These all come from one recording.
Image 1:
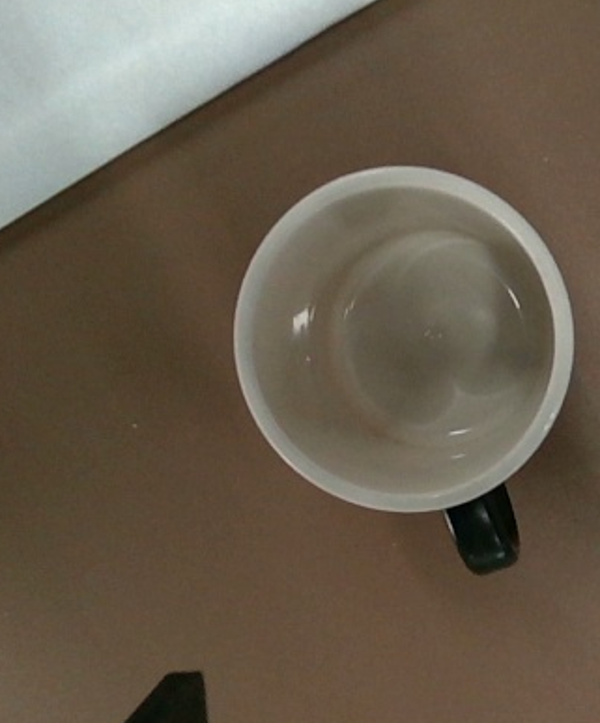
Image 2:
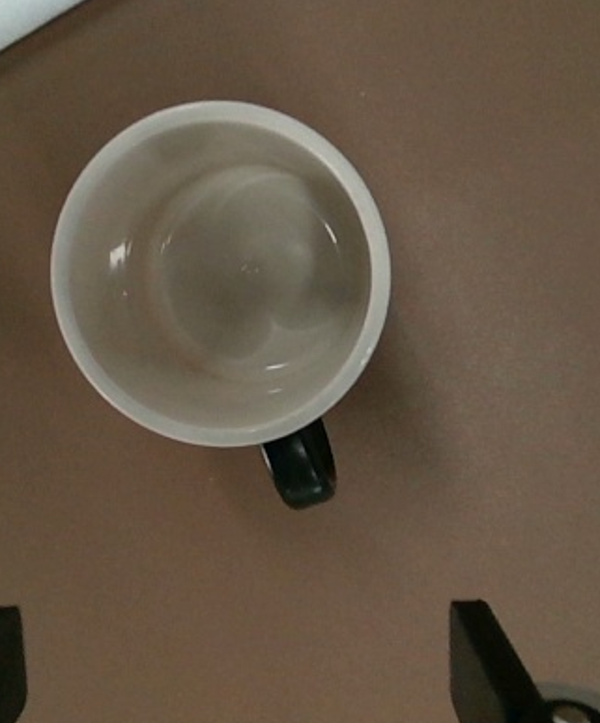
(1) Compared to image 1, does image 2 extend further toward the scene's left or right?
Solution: right
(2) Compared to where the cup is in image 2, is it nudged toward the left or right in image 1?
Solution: right
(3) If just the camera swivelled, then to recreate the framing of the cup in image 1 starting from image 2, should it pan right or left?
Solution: left
